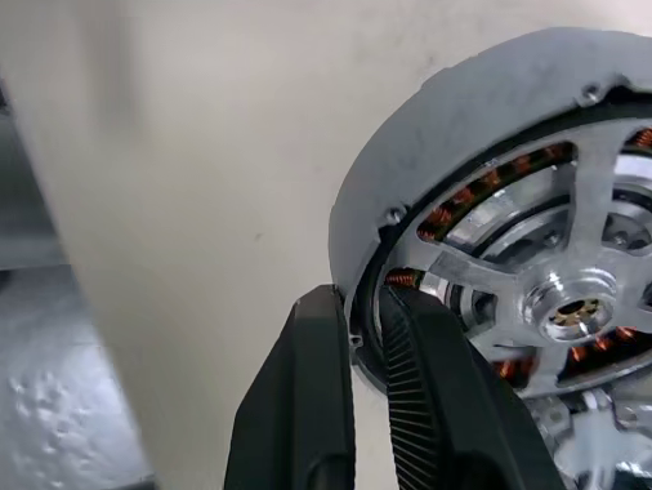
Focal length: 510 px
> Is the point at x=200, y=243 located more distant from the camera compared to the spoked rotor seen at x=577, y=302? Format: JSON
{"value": true}
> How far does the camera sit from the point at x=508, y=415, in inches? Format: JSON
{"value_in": 2.5}
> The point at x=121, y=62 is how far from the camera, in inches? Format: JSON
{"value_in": 6.3}
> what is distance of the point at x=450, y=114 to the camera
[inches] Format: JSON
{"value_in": 3.2}
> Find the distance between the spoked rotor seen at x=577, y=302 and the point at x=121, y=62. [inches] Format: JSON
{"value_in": 5.8}
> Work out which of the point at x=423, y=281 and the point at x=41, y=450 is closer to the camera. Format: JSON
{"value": "point at x=423, y=281"}
